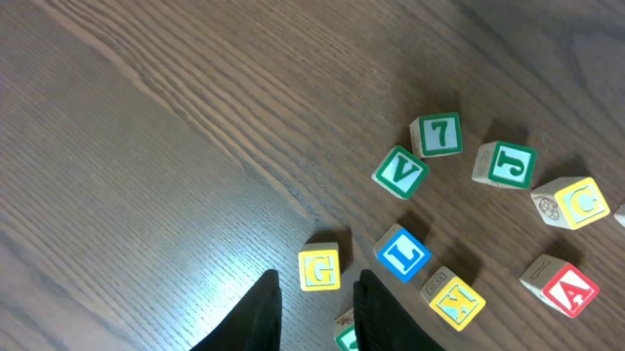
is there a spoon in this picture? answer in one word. no
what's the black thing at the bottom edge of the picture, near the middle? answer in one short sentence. it's a gripper with two black fingers.
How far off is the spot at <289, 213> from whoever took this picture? 27.3 centimeters
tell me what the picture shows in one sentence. several small lettered blocks with colored faces are scattered on a dark wood surface, with a black gripper at the bottom edge.
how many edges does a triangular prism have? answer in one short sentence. a triangular prism has nine edges.
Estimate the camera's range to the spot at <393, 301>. 7.3 centimeters
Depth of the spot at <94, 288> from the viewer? 28.6 centimeters
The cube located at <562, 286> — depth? 22.6 centimeters
